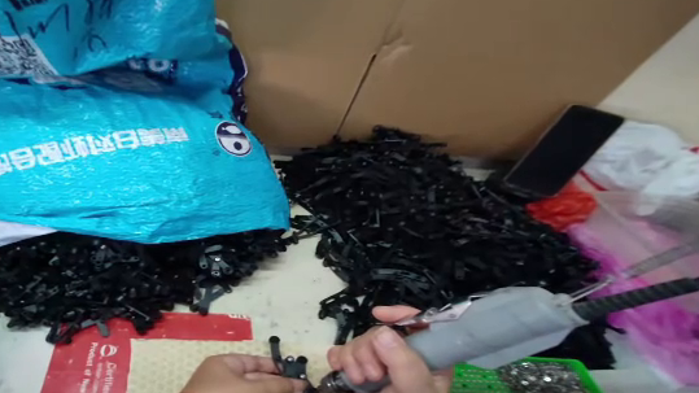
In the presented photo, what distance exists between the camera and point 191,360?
0.35 metres

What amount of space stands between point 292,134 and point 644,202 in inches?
18.13

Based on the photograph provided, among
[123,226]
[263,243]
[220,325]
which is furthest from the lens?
[263,243]

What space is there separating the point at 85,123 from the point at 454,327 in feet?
1.27

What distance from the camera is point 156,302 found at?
388 mm

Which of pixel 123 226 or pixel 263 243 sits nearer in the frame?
pixel 123 226

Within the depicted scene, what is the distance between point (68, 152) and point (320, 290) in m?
0.35

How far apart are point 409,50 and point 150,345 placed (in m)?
0.56

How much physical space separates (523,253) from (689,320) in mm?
188

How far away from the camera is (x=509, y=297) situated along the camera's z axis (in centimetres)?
25.9

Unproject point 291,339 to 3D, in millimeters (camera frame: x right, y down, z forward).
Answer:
(-61, 208, 430)

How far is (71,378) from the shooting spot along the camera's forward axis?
30.7cm

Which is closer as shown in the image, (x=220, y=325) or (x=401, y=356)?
(x=401, y=356)

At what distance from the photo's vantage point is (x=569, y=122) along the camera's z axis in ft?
3.41

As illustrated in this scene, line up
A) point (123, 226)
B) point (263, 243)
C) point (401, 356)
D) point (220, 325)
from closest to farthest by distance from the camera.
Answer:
1. point (401, 356)
2. point (123, 226)
3. point (220, 325)
4. point (263, 243)

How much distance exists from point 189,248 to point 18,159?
0.683 feet

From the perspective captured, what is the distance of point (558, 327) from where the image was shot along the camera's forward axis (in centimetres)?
24.8

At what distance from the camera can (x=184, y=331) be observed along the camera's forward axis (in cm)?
39.3

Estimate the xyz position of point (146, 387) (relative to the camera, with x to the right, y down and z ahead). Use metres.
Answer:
(-0.180, 0.232, 0.315)

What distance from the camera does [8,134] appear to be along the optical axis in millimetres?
333

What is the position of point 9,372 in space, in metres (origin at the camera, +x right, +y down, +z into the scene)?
(-0.313, 0.219, 0.288)

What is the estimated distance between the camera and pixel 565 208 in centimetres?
72.0
